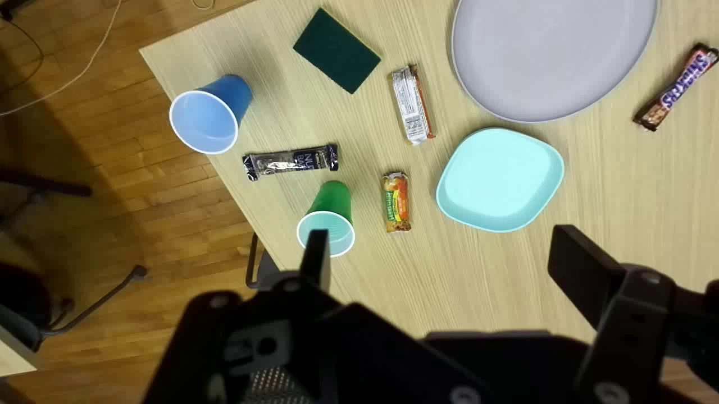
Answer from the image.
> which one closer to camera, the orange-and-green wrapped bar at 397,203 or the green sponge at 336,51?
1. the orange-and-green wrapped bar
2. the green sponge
2
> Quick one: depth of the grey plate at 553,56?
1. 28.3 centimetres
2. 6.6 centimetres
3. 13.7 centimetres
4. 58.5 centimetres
4
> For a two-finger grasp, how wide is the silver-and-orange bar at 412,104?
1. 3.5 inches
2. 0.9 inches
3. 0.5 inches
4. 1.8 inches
4
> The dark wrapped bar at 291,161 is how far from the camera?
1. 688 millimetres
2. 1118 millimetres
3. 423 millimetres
1
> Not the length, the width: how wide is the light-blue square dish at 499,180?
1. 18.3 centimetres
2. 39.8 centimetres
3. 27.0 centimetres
1
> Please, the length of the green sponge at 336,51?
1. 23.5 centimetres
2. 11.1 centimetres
2
